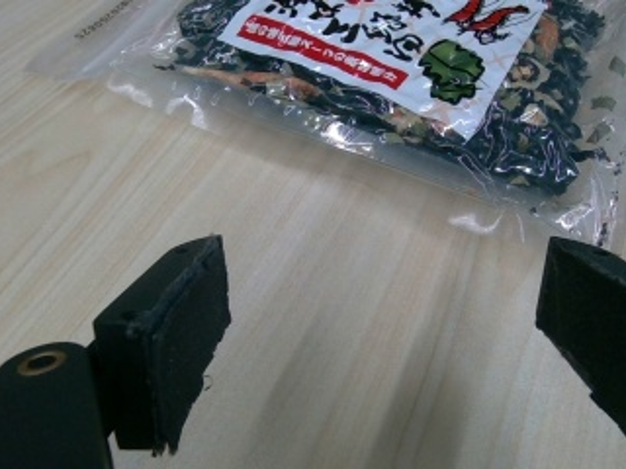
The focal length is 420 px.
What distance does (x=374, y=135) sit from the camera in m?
0.154

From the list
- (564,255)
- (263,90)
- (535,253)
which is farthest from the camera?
(263,90)

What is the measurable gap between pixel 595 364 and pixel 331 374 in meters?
0.073

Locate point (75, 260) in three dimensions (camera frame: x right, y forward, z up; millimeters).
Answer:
(-82, 153, -9)

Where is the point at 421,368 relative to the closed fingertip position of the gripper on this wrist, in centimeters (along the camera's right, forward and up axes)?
(1.4, 1.6, -3.5)

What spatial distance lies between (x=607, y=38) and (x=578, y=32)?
16mm

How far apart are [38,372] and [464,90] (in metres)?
0.157

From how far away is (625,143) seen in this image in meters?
0.150

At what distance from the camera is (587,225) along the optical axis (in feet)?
0.487

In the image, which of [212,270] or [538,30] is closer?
[212,270]

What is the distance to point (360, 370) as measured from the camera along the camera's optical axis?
0.129 meters

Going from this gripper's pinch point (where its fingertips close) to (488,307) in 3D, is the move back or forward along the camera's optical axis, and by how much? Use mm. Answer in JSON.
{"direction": "forward", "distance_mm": 25}

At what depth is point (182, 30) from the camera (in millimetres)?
196

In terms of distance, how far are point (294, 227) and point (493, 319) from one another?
75mm

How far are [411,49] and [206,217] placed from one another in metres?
0.108

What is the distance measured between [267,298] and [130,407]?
75 millimetres

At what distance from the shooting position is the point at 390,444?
0.118m

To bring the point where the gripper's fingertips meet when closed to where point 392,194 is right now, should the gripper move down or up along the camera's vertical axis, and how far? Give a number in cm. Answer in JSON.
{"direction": "up", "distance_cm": 2.2}

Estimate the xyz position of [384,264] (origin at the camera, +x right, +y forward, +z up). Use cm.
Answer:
(2.5, 14.6, -1.0)

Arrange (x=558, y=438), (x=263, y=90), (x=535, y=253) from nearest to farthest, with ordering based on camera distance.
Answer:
1. (x=558, y=438)
2. (x=535, y=253)
3. (x=263, y=90)

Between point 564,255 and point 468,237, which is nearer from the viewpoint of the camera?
point 564,255

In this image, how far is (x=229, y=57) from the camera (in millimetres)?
182

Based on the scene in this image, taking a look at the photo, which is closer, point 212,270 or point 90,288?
point 212,270

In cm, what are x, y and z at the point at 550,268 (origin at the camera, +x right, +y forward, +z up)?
(5.1, 8.7, -0.7)

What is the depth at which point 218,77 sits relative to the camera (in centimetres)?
17.7

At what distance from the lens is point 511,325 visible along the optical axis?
0.133 metres

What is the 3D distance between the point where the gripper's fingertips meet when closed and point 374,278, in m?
0.033
